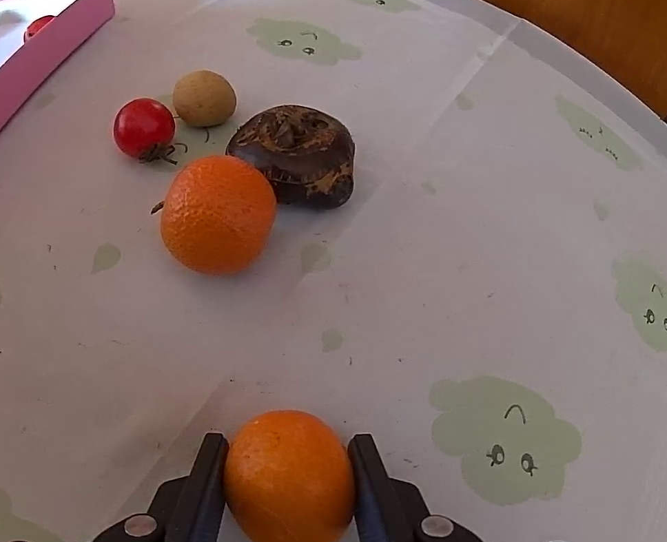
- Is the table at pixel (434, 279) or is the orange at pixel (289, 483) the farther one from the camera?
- The more distant is the table.
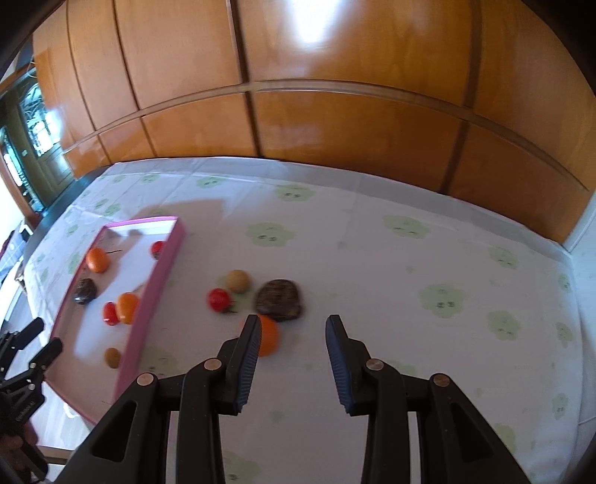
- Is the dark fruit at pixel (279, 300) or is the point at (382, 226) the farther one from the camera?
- The more distant is the point at (382, 226).
